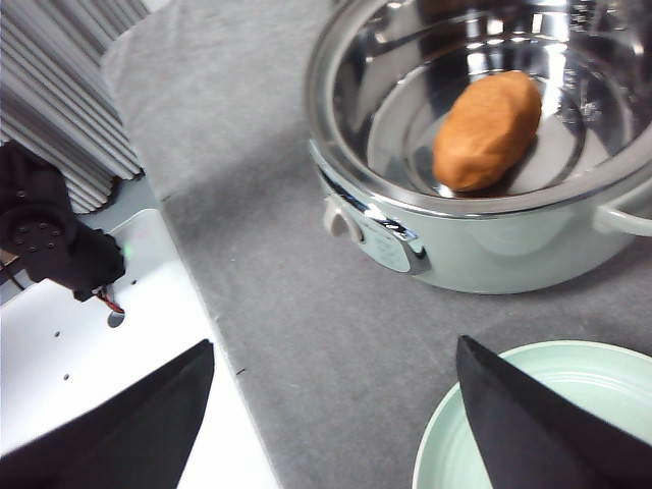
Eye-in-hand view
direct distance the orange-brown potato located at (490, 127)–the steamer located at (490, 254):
0.086 meters
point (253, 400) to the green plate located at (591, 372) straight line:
0.248 meters
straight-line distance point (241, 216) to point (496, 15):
0.284 meters
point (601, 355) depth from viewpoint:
0.293 meters
